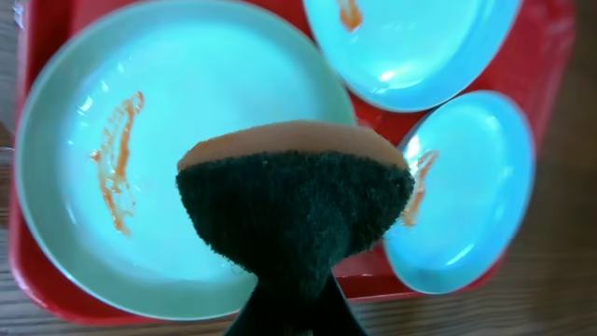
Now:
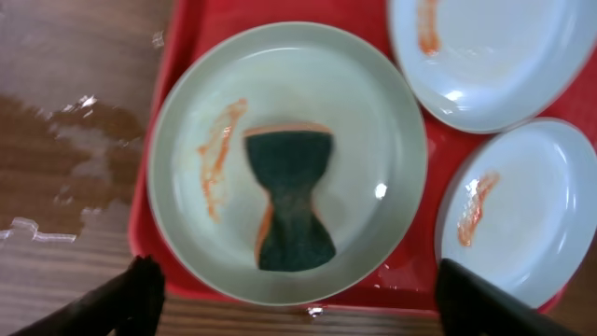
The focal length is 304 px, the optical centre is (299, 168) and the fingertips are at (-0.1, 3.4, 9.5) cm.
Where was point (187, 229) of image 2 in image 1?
[90, 249]
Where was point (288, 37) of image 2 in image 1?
[182, 15]
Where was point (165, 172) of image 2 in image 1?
[47, 187]
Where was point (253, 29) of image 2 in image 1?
[134, 5]
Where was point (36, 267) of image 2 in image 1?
out of view
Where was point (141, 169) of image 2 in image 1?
[12, 188]
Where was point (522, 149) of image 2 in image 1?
[459, 124]
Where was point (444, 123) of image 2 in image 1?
[377, 104]
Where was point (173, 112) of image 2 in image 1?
[45, 112]
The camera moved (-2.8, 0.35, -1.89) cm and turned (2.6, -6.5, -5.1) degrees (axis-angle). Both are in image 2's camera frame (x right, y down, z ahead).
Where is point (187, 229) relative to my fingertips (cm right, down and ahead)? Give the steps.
Same point in image 1: (90, 249)
Lens distortion: small
With the camera's turn undone = (90, 249) rotated by (-2.6, 6.5, 5.1) degrees = (129, 241)
Shift in x = 129 − 187 = -58 px
Pixels from centre = 129 − 299 = -170 px
Depth = (focal length × move right − pixels from centre × move ahead) ÷ shift = (304 × (-2.8) − (-170) × (-1.89)) ÷ (-58) = (-851.2 − 321.3) ÷ (-58) = -1172.5 ÷ (-58) = 20.2 cm
Right of the camera = (x − centre x) × depth ÷ focal length = (187 − 299) × 20.2 ÷ 304 = -7.4 cm
Down from the camera = (y − centre y) × depth ÷ focal length = (229 − 168) × 20.2 ÷ 304 = 4.1 cm
From the fingertips = (right, down, depth) − fingertips = (-7.4, 4.1, 20.2) − (-0.1, 3.4, 9.5) = (-7.3, 0.7, 10.7) cm
Would the fingertips close on that exact spot? no
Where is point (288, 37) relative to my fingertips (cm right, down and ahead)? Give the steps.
Same point in image 1: (182, 15)
Lens distortion: small
With the camera's turn undone = (182, 15) rotated by (-2.6, 6.5, 5.1) degrees = (235, 29)
Shift in x = 235 − 288 = -53 px
Pixels from centre = 235 − 299 = -64 px
Depth = (focal length × move right − pixels from centre × move ahead) ÷ shift = (304 × (-2.8) − (-64) × (-1.89)) ÷ (-53) = (-851.2 − 120.96) ÷ (-53) = -972.16 ÷ (-53) = 18.3 cm
Right of the camera = (x − centre x) × depth ÷ focal length = (288 − 299) × 18.3 ÷ 304 = -0.7 cm
Down from the camera = (y − centre y) × depth ÷ focal length = (37 − 168) × 18.3 ÷ 304 = -7.9 cm
From the fingertips = (right, down, depth) − fingertips = (-0.7, -7.9, 18.3) − (-0.1, 3.4, 9.5) = (-0.6, -11.3, 8.8) cm
Would the fingertips close on that exact spot? no
